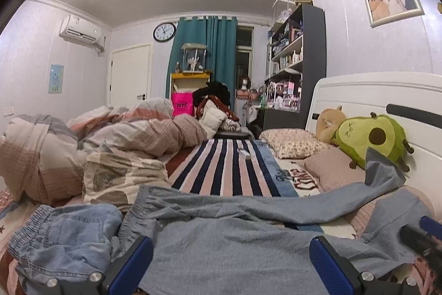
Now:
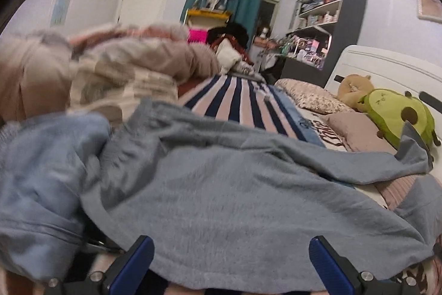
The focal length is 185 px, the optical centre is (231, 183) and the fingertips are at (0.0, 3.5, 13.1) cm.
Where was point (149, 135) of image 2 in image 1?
[148, 217]
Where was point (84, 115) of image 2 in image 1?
[101, 205]
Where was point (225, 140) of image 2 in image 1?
[204, 213]
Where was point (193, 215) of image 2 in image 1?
[180, 268]
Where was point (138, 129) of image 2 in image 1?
[141, 213]
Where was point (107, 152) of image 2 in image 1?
[122, 232]
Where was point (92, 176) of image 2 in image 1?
[116, 249]
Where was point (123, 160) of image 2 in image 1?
[133, 237]
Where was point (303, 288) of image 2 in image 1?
out of view
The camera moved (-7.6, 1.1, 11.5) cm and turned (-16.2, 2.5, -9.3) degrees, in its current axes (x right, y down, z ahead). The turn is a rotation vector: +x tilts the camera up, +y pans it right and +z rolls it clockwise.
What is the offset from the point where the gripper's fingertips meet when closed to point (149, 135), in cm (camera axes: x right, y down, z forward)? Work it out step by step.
Same point in image 1: (148, 217)
Lens distortion: too large to triangulate
Depth by eye ≈ 26.3 cm
Right of the camera ≈ -12.9 cm
Down from the camera ≈ -7.5 cm
Offset = (right, down, depth) − fingertips = (-12.9, -7.5, 26.3) − (0.0, 3.5, 13.1) = (-12.9, -11.0, 13.2) cm
Between the fingers? no
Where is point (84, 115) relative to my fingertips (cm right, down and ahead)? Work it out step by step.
Same point in image 1: (101, 205)
Lens distortion: too large to triangulate
Depth by eye ≈ 18.1 cm
Right of the camera ≈ -20.3 cm
Down from the camera ≈ -9.4 cm
Offset = (right, down, depth) − fingertips = (-20.3, -9.4, 18.1) − (0.0, 3.5, 13.1) = (-20.3, -12.9, 5.0) cm
Between the fingers? no
